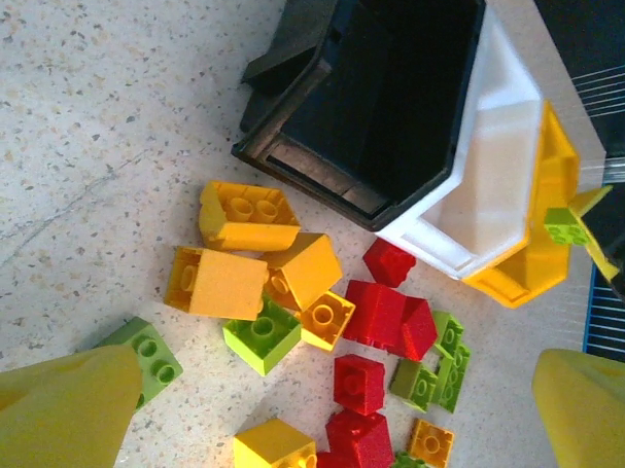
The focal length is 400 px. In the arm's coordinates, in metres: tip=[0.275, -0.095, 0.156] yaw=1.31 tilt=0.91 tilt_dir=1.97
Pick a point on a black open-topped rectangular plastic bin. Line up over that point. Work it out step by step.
Black open-topped rectangular plastic bin: at (353, 115)
Where the gripper would land: (127, 296)
Error right in the image ≈ 0.154 m
Error up in the image ≈ 0.121 m
Image right, in the arm's axes = (cos(yaw), sin(yaw)) = (cos(1.31), sin(1.31)) = (0.258, 0.966)
Image up, in the arm's axes = (-sin(yaw), cos(yaw)) = (-0.966, 0.258)
Move = error right × image right + error up × image up = 0.154 × (0.258, 0.966) + 0.121 × (-0.966, 0.258) = (-0.077, 0.180) m
Goal = tip + move = (0.275, -0.095) + (-0.077, 0.180) = (0.198, 0.085) m
Length of the move = √((-0.077)² + 0.180²) = 0.196 m
Lined up before the move (within 0.02 m)? 0.196 ≥ 0.02, so no
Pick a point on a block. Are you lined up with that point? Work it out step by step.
Block: at (213, 283)
Where the gripper would land: (127, 296)
Error right in the image ≈ 0.029 m
Error up in the image ≈ 0.007 m
Image right, in the arm's axes = (cos(yaw), sin(yaw)) = (cos(1.31), sin(1.31)) = (0.258, 0.966)
Image up, in the arm's axes = (-sin(yaw), cos(yaw)) = (-0.966, 0.258)
Move = error right × image right + error up × image up = 0.029 × (0.258, 0.966) + 0.007 × (-0.966, 0.258) = (0.001, 0.030) m
Goal = tip + move = (0.275, -0.095) + (0.001, 0.030) = (0.276, -0.065) m
Length of the move = √(0.001² + 0.030²) = 0.030 m
Lined up (within 0.02 m)? 0.030 ≥ 0.02, so no
